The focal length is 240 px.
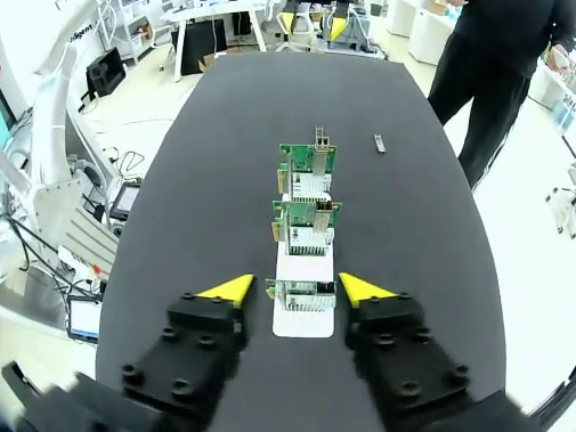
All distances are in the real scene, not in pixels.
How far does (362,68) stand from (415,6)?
114.20 inches

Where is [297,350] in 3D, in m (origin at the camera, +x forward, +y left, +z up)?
(0.284, -0.009, -0.179)

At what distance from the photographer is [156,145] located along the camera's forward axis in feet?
5.236

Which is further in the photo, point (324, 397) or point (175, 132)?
point (175, 132)

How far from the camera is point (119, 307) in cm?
30.9

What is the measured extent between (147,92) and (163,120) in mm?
734

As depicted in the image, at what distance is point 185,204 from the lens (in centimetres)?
40.4

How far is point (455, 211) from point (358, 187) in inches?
7.66

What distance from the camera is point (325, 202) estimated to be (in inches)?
8.58

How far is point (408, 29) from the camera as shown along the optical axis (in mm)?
2592

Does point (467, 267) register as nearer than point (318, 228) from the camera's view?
No

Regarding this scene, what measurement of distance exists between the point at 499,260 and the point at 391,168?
127.8 cm

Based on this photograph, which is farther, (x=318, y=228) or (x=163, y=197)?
(x=163, y=197)

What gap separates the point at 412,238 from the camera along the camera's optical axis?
352mm

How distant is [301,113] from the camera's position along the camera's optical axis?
1.680ft

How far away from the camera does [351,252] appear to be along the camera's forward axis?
349 millimetres

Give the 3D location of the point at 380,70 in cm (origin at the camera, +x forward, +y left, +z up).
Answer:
(62.0, -28.9, 45.7)

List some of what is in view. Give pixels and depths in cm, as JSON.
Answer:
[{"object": "boards", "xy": [305, 221], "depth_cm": 24.5}]
